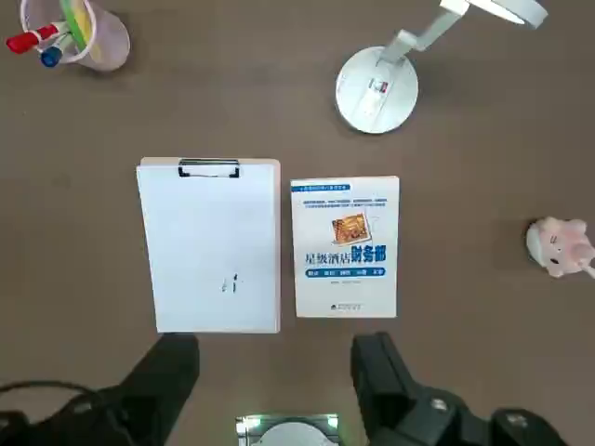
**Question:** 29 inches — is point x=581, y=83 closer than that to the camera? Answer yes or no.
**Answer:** Yes

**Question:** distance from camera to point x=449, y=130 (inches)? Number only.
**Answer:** 21.8

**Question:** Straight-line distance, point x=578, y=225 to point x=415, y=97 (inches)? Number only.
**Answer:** 13.5

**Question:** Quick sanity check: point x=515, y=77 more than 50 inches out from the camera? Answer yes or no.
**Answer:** No

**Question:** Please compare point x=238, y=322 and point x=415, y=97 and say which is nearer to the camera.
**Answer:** point x=415, y=97

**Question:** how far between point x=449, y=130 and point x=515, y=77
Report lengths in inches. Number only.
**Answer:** 4.7

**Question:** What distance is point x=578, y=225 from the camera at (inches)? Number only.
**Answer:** 22.4

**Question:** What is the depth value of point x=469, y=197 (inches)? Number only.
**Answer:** 22.9

